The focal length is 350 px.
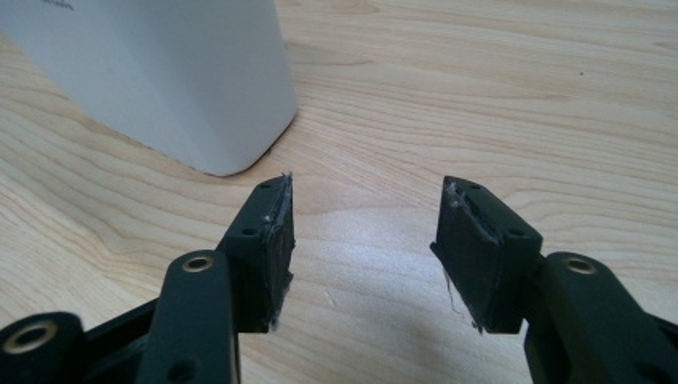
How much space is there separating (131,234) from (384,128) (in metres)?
0.137

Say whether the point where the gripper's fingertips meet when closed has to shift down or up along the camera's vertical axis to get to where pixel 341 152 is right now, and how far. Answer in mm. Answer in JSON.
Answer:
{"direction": "up", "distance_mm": 27}

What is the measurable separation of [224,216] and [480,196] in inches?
4.71

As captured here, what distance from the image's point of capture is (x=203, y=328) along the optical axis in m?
0.053

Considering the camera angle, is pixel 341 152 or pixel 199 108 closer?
pixel 199 108

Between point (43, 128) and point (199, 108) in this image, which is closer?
point (199, 108)

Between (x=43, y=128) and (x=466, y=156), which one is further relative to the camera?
(x=43, y=128)

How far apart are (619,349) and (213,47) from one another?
142 mm

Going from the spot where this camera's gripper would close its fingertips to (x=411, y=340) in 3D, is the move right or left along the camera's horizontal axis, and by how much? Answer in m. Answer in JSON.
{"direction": "right", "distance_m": 0.018}

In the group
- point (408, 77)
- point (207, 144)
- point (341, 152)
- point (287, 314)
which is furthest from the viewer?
point (408, 77)

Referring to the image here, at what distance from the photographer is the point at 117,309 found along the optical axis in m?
0.146

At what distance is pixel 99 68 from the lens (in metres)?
0.142

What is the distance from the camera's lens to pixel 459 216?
0.093 m

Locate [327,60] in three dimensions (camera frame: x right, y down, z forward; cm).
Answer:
(-0.7, -8.7, 23.0)

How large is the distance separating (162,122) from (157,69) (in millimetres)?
34

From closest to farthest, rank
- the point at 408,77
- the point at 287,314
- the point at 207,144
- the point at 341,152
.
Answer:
1. the point at 287,314
2. the point at 207,144
3. the point at 341,152
4. the point at 408,77

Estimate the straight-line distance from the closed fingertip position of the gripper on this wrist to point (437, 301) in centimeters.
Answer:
5.0

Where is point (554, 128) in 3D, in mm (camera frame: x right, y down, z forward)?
(108, -32, 173)

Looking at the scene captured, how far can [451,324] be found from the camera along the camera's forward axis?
127mm

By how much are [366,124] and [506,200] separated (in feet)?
0.265

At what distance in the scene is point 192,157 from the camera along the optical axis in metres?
0.171

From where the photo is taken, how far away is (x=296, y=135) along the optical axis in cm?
19.2

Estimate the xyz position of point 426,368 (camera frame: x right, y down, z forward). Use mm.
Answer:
(30, 61, 120)

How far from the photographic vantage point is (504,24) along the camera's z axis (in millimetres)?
229

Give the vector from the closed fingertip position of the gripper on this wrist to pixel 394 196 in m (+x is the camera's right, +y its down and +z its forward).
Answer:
(0.017, -0.005, 0.049)

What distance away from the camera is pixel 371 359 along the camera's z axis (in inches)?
4.86

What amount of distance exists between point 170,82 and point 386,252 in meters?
0.108
